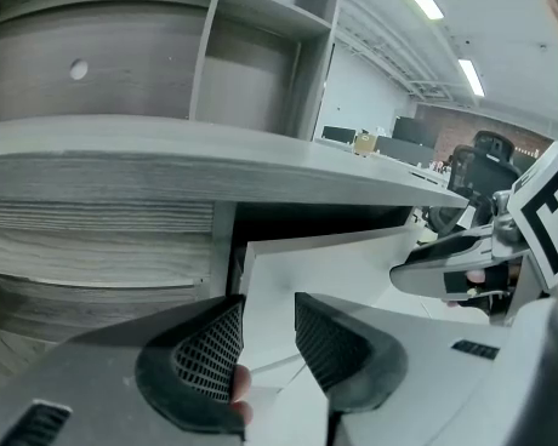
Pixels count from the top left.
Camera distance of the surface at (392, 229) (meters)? 0.150 metres.
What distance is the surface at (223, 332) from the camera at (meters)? 0.090 metres.
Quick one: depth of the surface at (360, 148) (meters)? 2.400 metres.
